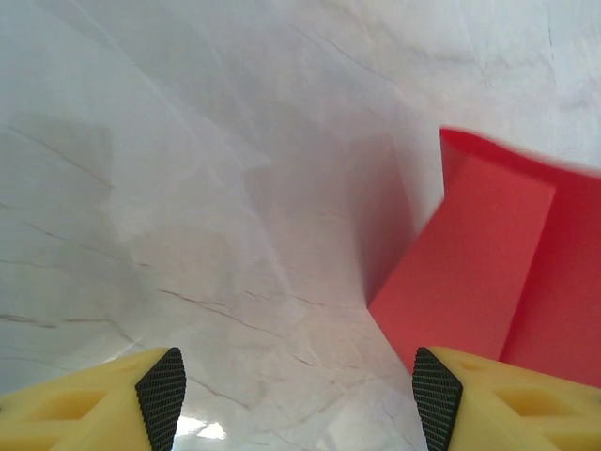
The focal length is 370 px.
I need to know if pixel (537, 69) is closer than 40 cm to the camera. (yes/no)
yes
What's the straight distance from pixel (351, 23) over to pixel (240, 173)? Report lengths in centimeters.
6.9 cm
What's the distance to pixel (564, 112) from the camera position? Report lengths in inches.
9.0 in
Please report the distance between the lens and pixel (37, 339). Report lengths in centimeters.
9.2 cm
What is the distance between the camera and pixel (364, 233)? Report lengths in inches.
5.9 in
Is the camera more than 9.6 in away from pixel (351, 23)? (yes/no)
no
